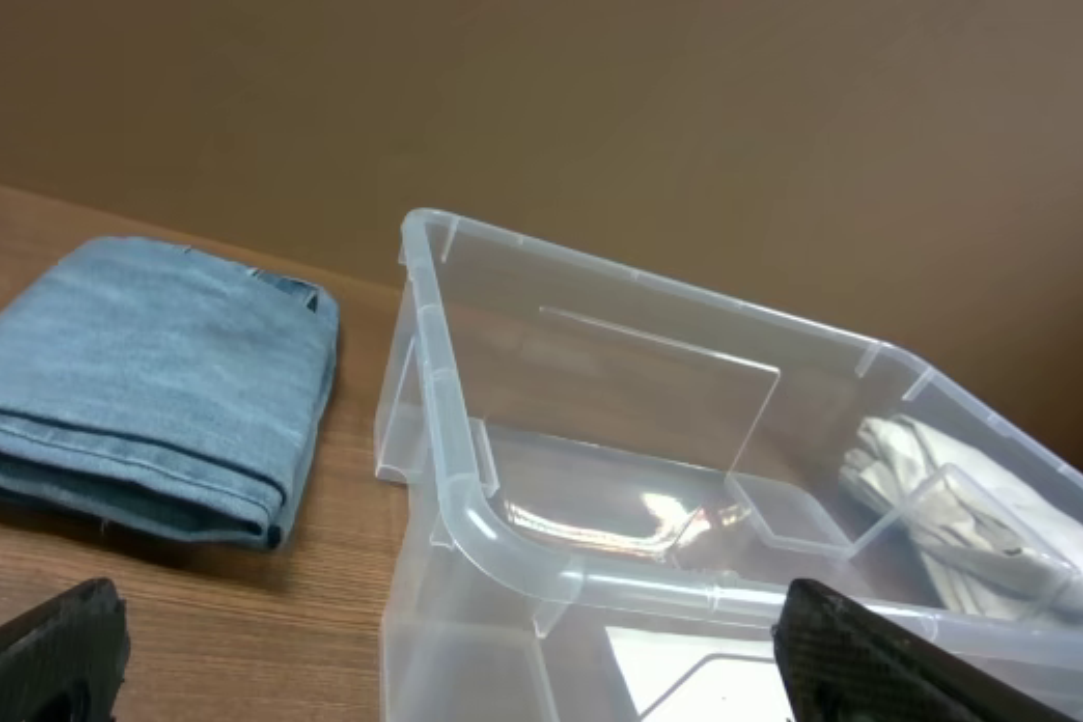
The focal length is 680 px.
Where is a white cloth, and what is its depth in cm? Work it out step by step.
Pixel: (1021, 567)
Endpoints: (940, 595), (1024, 482)
Size in pixels = sqrt((1024 - 940)**2 + (595 - 482)**2) = 141 px
Real size ~ 8.3 cm
Depth = focal length * real size / size in pixels = 680 * 8.3 / 141 = 40.0 cm
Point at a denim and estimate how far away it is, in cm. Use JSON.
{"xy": [121, 407], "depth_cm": 29.9}
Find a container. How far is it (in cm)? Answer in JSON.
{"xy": [667, 447], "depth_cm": 50.2}
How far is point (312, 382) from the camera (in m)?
0.382
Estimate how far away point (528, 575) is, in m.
0.171
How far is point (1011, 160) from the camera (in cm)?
60.0
